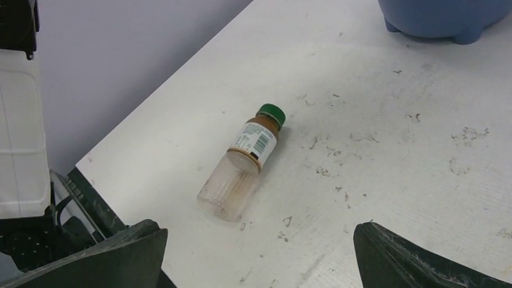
In the approach direction, what's the distance between the fingertips and the bottle at pixel (224, 195)?
Answer:
It's 20.2 centimeters.
Which side of the fingers is the bottle at pixel (224, 195) on, and how far over?
Answer:
It comes to 5.1 centimeters left.
